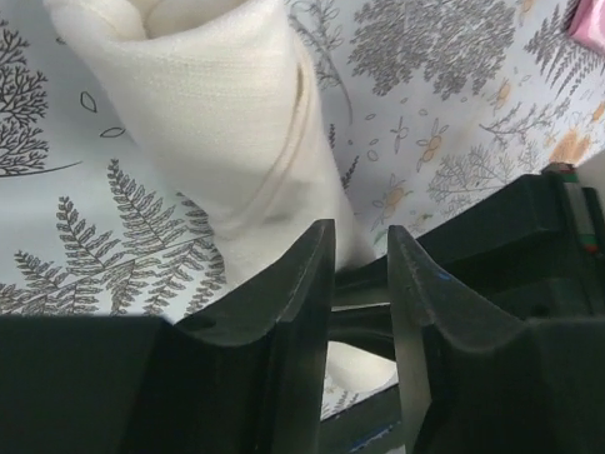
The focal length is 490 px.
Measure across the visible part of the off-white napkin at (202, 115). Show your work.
Physical size ≈ 5.5 cm
Edges: (136, 140), (314, 75)
Size in pixels = sqrt((314 - 136)^2 + (140 - 75)^2) = 189 px
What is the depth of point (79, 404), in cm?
3.0
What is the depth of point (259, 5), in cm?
11.6
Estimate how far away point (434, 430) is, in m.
0.061
